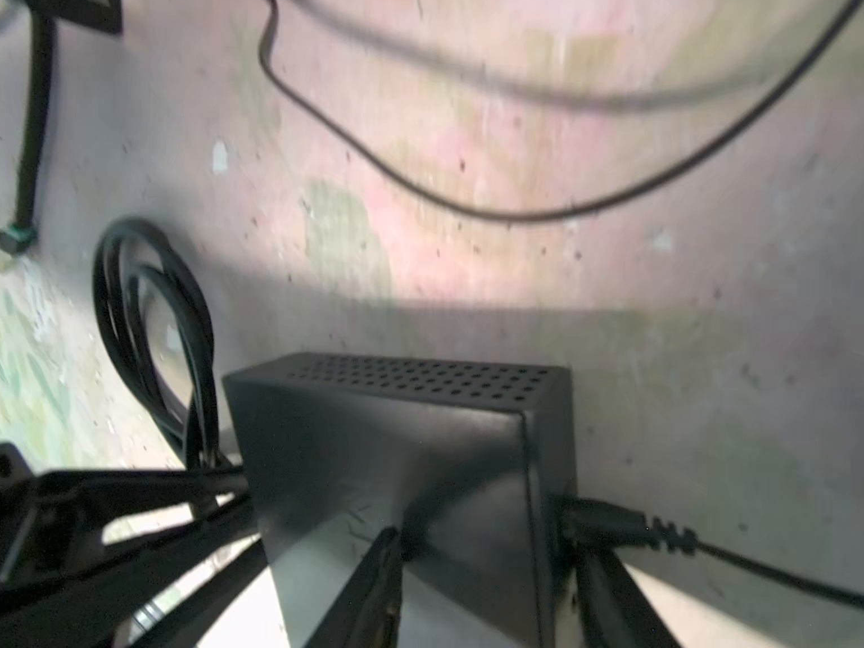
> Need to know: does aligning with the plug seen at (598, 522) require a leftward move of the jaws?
nope
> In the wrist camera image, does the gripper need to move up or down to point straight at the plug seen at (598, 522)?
up
